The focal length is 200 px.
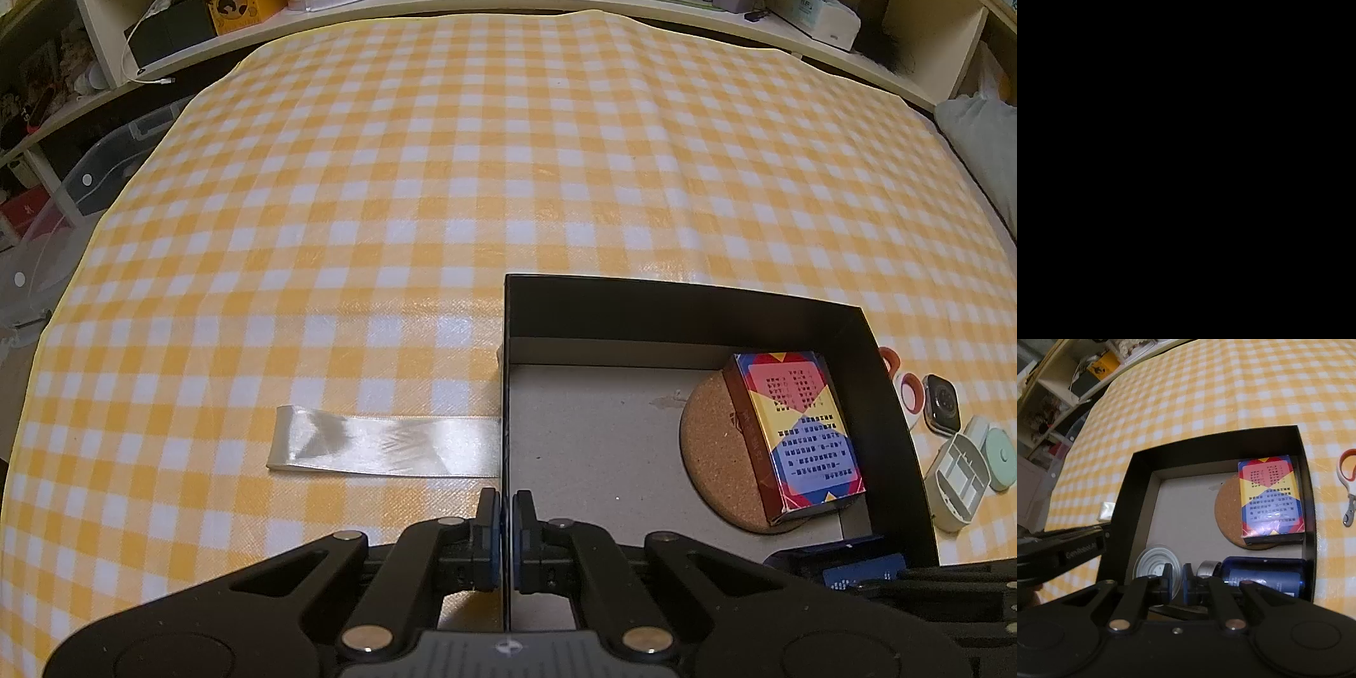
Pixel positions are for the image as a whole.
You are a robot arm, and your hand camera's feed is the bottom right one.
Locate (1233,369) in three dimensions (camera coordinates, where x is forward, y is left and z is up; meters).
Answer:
(0.306, -0.093, 0.271)

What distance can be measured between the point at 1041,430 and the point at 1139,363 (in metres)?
0.862

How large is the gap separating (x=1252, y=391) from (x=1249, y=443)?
15.6 centimetres

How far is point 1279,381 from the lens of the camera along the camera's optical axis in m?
0.254

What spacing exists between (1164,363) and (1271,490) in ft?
1.615

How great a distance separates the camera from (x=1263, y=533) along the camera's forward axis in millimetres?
170

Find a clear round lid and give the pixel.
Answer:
(1155,566)

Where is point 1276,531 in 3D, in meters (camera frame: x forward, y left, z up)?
(0.164, -0.082, -0.019)

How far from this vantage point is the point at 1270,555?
0.601 ft

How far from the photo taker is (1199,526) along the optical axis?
0.772 ft

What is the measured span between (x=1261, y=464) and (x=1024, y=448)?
5.592ft

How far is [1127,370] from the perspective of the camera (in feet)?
1.897

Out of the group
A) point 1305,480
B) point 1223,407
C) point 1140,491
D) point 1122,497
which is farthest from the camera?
point 1223,407

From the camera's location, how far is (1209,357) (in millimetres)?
359

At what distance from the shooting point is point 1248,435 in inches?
7.30

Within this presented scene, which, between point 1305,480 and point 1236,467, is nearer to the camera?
point 1305,480

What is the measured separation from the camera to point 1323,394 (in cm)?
20.9

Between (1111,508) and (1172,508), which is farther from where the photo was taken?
(1111,508)
